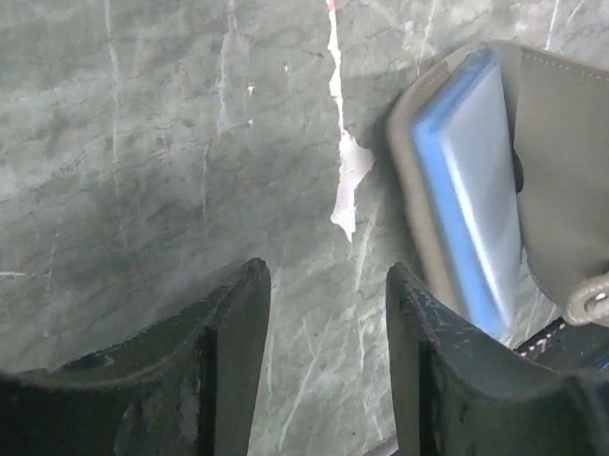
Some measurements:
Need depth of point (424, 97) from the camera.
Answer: ~0.178 metres
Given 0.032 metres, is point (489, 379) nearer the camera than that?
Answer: no
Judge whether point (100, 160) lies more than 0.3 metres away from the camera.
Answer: no
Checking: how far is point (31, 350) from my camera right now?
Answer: ~0.136 metres
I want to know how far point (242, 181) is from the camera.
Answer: ~0.156 metres
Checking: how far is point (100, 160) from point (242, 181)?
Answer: ~0.040 metres
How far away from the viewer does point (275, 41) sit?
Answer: ~0.149 metres
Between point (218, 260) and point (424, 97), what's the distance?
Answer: ~0.091 metres
